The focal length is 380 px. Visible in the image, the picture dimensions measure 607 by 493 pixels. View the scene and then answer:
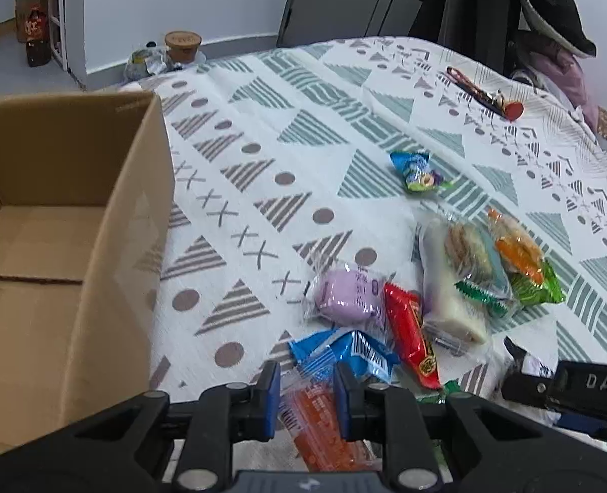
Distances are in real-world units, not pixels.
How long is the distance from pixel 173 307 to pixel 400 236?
0.596 feet

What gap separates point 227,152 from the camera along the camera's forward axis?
0.313m

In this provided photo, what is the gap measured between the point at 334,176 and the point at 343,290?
135mm

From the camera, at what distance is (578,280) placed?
1.012ft

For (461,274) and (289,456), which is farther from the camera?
(461,274)

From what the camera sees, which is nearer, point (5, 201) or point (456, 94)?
point (5, 201)

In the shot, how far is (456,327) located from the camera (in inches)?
8.38

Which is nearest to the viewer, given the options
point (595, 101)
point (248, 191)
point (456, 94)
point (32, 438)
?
point (32, 438)

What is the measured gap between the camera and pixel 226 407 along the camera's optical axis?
0.085 metres

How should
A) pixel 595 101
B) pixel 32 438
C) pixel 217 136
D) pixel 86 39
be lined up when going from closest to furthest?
pixel 32 438, pixel 217 136, pixel 595 101, pixel 86 39

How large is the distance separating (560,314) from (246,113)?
35.5 cm

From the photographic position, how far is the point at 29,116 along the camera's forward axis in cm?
18.6

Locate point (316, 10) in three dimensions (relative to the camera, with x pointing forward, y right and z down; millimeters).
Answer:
(1379, 50, -1017)

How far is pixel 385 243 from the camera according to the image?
282 millimetres

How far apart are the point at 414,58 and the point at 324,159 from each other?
1.277 ft

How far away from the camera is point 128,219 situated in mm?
154

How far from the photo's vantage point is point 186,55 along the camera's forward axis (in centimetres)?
115.6

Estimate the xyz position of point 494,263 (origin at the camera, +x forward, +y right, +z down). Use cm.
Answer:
(23.6, 13.1, 1.0)

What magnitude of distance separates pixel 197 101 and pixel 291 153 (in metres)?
0.120

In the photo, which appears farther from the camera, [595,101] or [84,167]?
[595,101]

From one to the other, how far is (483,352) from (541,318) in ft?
0.287

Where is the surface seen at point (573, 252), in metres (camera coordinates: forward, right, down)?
(0.339, 0.299, 0.000)

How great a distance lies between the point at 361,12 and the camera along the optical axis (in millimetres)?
1247
